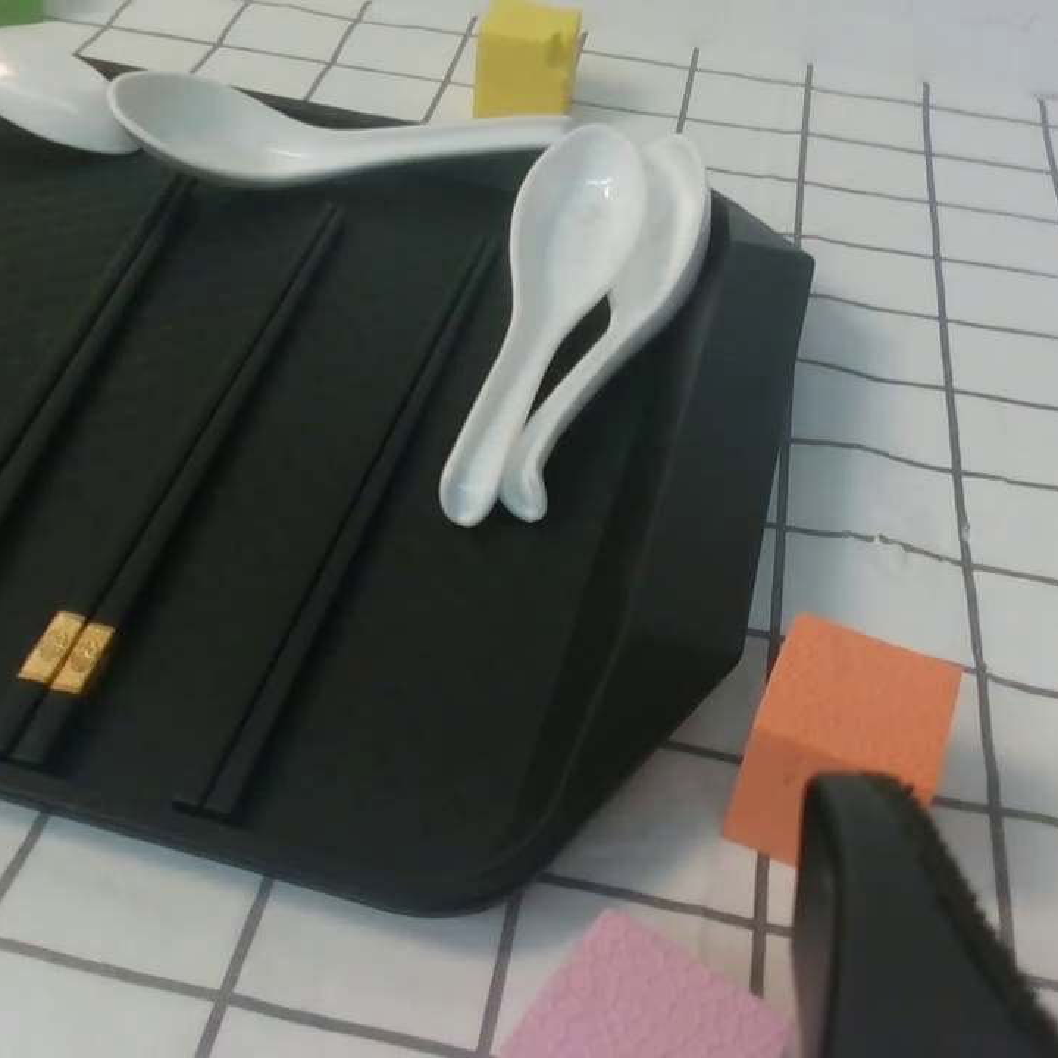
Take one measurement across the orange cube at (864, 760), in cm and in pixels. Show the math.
Actual size: about 3.1 cm
Opposite edges: (756, 723), (936, 786)
Size in the image = sqrt((936 - 756)^2 + (786 - 723)^2) = 191 px
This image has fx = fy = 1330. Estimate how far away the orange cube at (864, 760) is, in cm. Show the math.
Depth = focal length * actual size / size in the image = 1330 * 3.1 / 191 = 21.6 cm
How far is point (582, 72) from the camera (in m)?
0.50
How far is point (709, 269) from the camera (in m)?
0.37
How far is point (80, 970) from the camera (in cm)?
21.9
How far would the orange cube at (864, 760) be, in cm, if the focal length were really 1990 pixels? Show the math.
Depth = focal length * actual size / size in the image = 1990 * 3.1 / 191 = 32.3 cm
